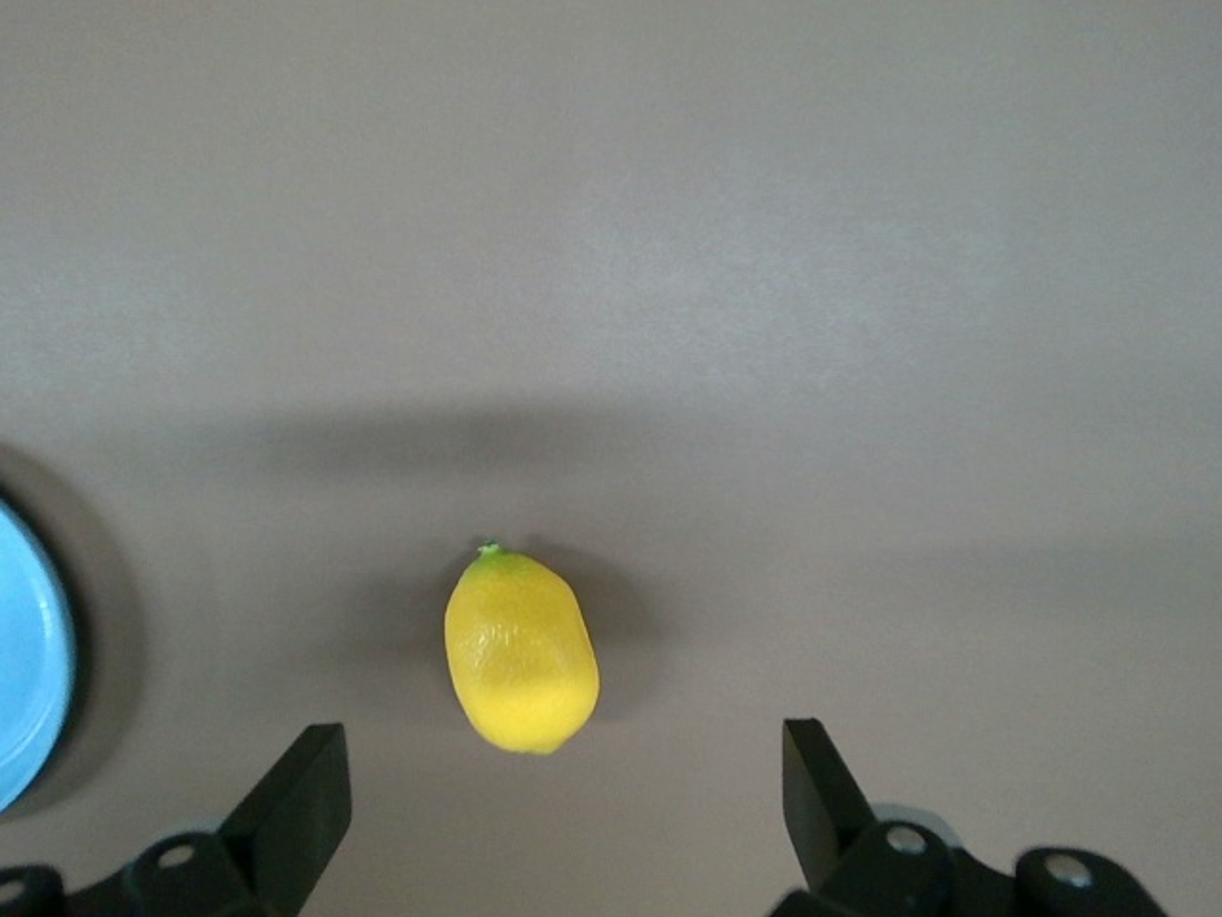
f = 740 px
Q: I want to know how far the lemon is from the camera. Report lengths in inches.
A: 11.7
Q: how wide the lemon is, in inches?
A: 2.4
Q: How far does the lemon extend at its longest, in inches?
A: 3.7
